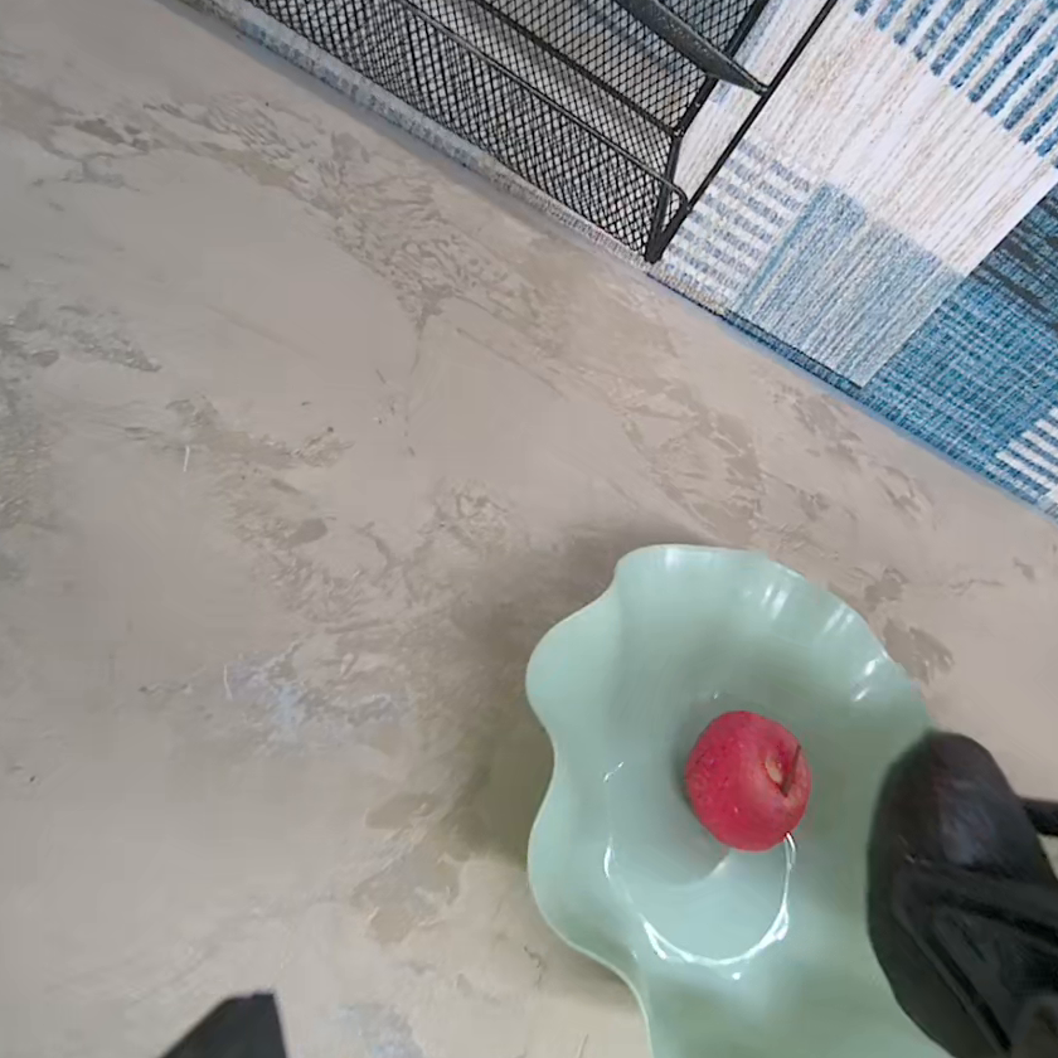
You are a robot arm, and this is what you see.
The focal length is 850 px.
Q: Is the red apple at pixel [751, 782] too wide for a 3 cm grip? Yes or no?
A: Yes
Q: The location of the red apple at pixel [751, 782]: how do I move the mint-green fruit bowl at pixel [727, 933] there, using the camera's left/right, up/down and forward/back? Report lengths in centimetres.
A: Right: 0.9 cm; up: 6.5 cm; back: 1.2 cm
